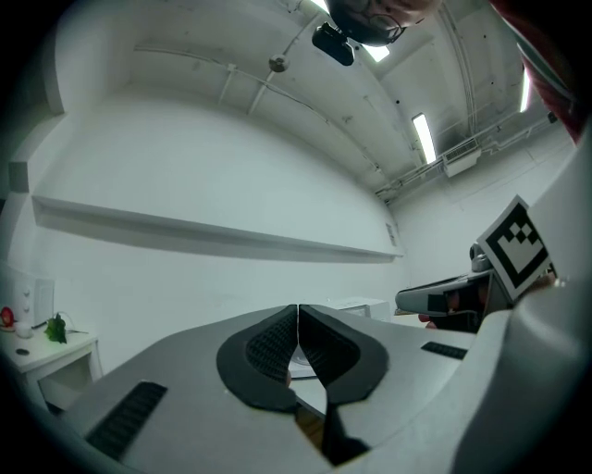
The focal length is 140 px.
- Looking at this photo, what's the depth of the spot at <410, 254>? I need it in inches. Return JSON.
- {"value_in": 115.5}
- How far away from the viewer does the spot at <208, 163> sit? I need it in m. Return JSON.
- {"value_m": 0.850}
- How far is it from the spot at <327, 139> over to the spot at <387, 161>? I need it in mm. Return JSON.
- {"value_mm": 1545}
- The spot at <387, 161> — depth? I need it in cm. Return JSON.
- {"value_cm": 243.7}
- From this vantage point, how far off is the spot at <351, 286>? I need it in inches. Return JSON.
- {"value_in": 61.6}
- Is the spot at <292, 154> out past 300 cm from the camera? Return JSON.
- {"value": false}
